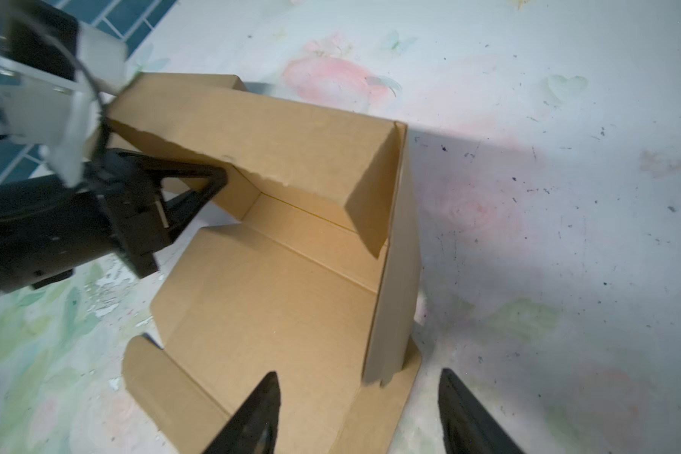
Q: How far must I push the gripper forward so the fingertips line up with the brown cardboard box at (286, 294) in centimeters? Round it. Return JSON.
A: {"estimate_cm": 13}
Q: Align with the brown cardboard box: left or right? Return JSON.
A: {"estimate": "left"}
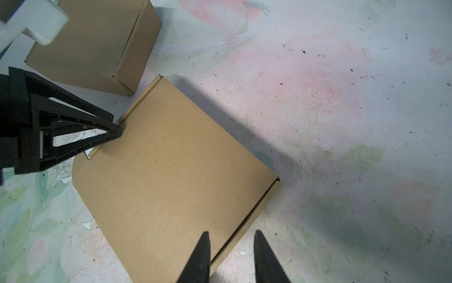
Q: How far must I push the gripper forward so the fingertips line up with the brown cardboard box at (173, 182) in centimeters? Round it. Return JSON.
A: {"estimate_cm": 9}
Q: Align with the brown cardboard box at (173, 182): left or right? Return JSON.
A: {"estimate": "left"}
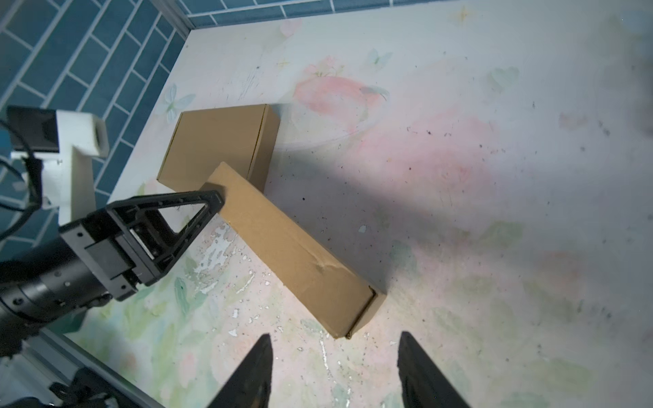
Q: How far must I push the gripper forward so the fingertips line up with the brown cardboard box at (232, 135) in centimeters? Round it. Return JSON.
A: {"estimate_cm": 35}
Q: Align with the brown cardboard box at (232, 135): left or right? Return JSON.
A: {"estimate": "left"}
